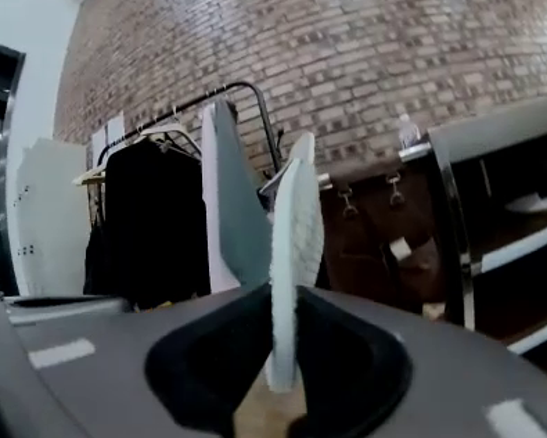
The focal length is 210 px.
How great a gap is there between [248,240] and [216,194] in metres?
0.136

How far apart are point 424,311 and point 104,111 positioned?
83.94 inches

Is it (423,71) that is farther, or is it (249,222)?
(423,71)

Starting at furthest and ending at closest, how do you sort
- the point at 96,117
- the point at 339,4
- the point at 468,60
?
the point at 96,117, the point at 339,4, the point at 468,60

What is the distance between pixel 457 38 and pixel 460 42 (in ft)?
0.088

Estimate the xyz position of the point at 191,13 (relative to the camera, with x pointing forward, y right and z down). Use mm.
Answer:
(953, -588, -1344)

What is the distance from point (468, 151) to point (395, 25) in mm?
886

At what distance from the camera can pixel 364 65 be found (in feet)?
2.407

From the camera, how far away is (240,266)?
1.566 feet

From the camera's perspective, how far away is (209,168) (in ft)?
1.678

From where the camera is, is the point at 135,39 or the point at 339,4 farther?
the point at 135,39

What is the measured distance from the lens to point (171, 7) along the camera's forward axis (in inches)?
39.26

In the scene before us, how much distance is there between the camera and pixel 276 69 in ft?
2.805

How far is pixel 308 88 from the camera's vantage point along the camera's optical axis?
2.708 feet

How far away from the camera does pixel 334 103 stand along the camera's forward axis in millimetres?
803

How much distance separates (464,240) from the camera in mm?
339

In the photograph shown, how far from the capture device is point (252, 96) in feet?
2.979

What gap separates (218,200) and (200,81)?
2.979 feet

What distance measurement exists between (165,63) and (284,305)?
5.126 feet

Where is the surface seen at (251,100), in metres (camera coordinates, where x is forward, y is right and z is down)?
(0.912, -0.116, -0.572)

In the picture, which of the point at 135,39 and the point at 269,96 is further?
the point at 135,39

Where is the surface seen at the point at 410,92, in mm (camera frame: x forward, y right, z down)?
(695, 602, -535)

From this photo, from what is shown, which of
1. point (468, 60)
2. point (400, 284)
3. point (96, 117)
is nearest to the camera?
point (400, 284)
